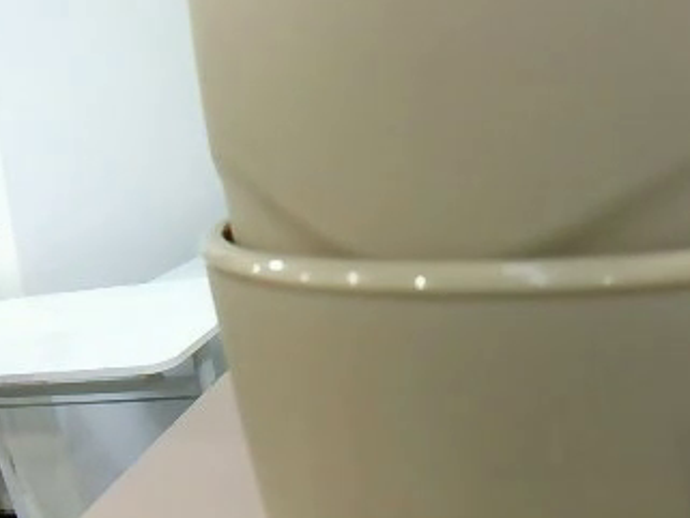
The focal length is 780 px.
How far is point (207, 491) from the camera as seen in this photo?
68.8 cm

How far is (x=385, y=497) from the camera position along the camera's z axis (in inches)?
2.77

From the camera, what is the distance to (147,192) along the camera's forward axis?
8.926 feet

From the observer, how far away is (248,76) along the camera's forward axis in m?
0.069

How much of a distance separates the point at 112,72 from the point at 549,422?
8.798 ft

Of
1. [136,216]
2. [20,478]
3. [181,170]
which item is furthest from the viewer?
[181,170]

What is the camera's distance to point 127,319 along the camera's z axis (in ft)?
4.801

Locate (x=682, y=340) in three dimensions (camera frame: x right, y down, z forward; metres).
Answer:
(0.027, 0.006, 0.059)

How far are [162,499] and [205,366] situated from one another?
2.160 feet

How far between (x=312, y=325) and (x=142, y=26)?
2.926 m

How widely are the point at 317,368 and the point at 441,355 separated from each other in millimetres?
13

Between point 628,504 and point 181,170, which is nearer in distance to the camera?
point 628,504

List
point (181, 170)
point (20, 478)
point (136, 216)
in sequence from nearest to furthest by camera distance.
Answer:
point (20, 478) → point (136, 216) → point (181, 170)

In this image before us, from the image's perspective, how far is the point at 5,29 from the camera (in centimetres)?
195.0

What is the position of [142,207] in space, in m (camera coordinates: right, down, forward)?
(-0.712, -0.188, 2.687)

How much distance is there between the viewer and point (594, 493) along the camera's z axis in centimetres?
6.4

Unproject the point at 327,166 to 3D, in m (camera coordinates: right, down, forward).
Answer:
(-0.002, -0.008, 0.066)

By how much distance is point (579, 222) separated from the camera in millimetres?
60

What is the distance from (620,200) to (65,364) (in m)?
1.255

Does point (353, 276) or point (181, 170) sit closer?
point (353, 276)

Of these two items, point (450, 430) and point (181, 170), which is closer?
point (450, 430)

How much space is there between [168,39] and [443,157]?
3098mm

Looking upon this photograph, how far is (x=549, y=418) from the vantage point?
0.062m
